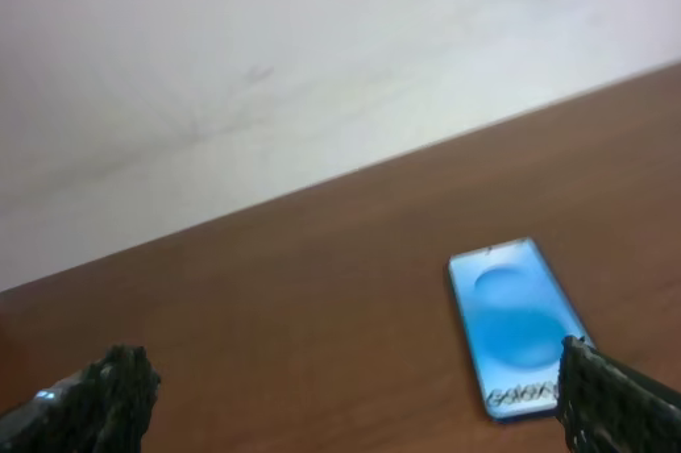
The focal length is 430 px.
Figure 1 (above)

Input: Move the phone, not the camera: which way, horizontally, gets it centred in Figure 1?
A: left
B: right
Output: A
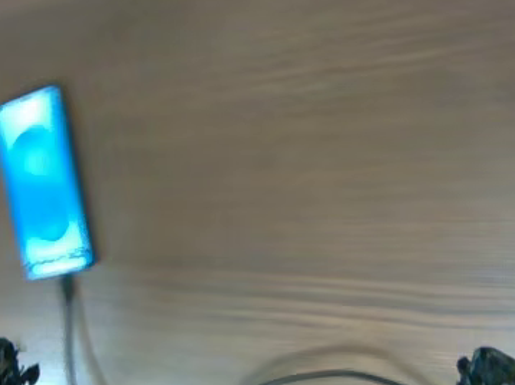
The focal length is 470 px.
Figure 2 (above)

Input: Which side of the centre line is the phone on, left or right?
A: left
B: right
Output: A
